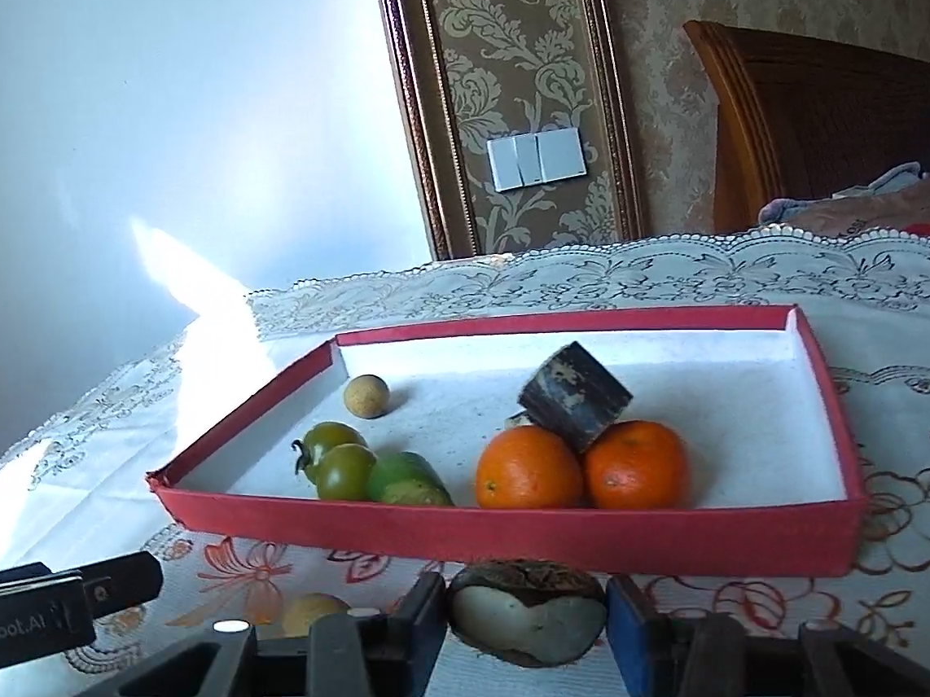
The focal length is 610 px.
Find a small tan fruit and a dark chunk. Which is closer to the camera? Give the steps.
Small tan fruit: at (366, 396), depth ≈ 35.4 cm
Dark chunk: at (576, 396), depth ≈ 22.6 cm
Comparison: 22.6 < 35.4
Closer to the camera: dark chunk
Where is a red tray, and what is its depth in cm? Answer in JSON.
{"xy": [511, 542], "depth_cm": 21.7}
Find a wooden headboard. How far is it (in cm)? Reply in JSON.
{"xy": [828, 111], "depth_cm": 114.5}
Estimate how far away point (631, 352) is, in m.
0.361
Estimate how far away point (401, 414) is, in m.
0.366
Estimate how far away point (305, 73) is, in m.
0.786
